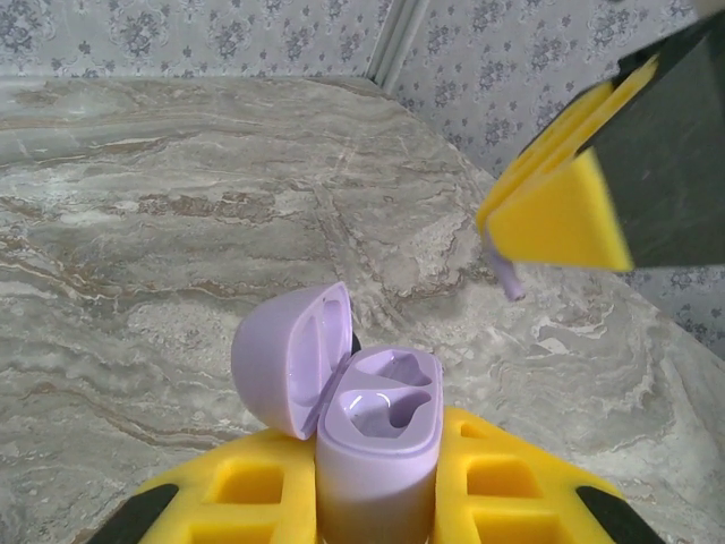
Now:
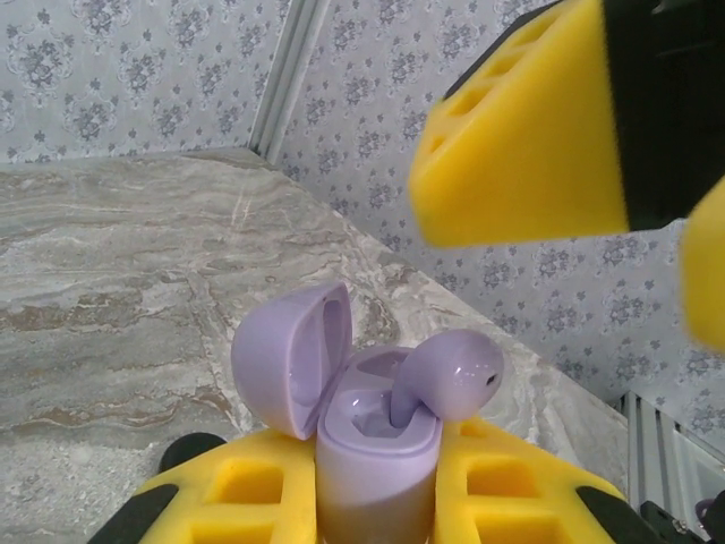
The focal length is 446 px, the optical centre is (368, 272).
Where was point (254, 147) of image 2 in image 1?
[371, 77]
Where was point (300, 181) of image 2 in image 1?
[415, 113]
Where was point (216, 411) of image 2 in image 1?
hidden
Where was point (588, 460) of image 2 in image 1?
[708, 417]
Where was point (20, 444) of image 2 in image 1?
[183, 304]
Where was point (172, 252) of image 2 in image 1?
[300, 164]
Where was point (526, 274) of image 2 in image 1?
hidden
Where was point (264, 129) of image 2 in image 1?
[382, 59]
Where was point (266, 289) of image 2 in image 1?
[384, 207]
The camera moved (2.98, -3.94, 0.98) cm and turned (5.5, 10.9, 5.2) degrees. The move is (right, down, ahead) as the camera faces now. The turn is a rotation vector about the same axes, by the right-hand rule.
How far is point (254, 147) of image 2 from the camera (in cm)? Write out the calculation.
Same point in image 1: (371, 77)
Lens distortion: small
Without the rotation = (371, 77) rotated by (-5.5, -10.9, -5.2) degrees = (271, 127)
Disparity in y = 127 - 147 = -20 px
Pixels from centre = 127 - 272 = -145 px
Depth = (focal length * move down - pixels from centre * move ahead) / disparity = (446 * (-3.94) - (-145) * 0.98) / (-20) = (-1757.24 - (-142.1)) / (-20) = -1615.14 / (-20) = 80.8 cm
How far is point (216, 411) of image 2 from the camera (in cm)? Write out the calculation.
Same point in image 1: hidden, so can't triangulate
Depth by eye: about 34.0 cm
